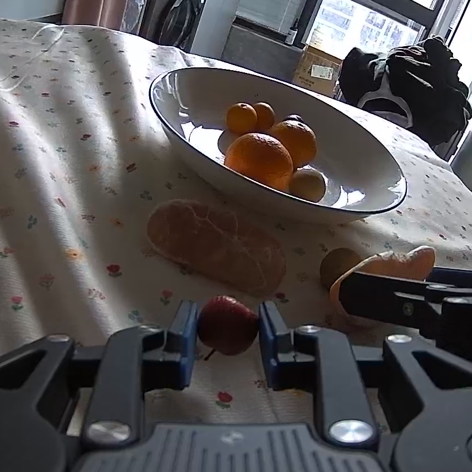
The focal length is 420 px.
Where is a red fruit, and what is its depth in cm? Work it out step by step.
Pixel: (228, 324)
Edges: (214, 351), (239, 301)
Apparent size = √((239 - 214)² + (351 - 301)²) = 56 px
Physical size ≈ 1.9 cm
Depth = focal length × physical size / apparent size = 420 × 1.9 / 56 = 14.2 cm
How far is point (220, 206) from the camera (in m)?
0.26
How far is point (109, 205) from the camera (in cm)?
22.7
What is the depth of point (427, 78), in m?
1.11
